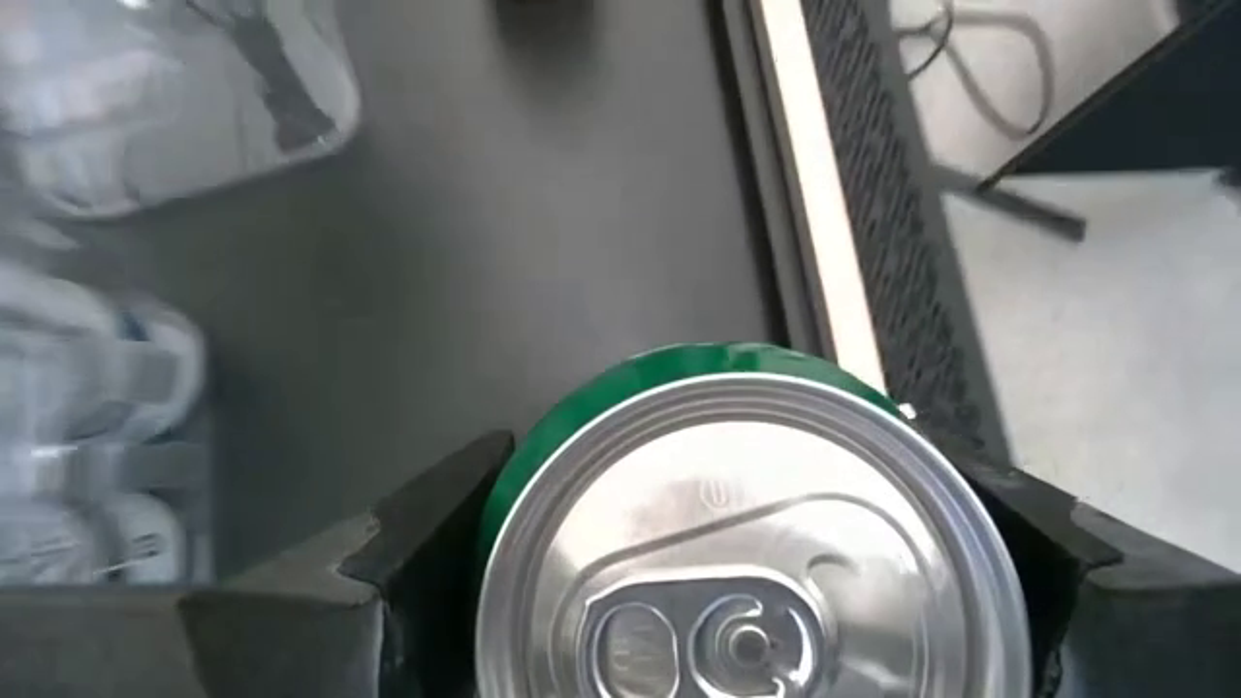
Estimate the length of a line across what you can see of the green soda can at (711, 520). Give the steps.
Actual size ~ 5.3 cm
Edges: (501, 520), (991, 520)
Size in the image = 991 - 501 = 490 px
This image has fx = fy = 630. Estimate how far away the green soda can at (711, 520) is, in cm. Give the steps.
Depth = focal length * actual size / size in the image = 630 * 5.3 / 490 = 6.8 cm
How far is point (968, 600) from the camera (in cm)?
6.4
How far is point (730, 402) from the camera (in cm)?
7.2
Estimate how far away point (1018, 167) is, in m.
1.125
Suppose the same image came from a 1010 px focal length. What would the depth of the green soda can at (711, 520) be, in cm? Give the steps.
Depth = focal length * actual size / size in the image = 1010 * 5.3 / 490 = 10.9 cm
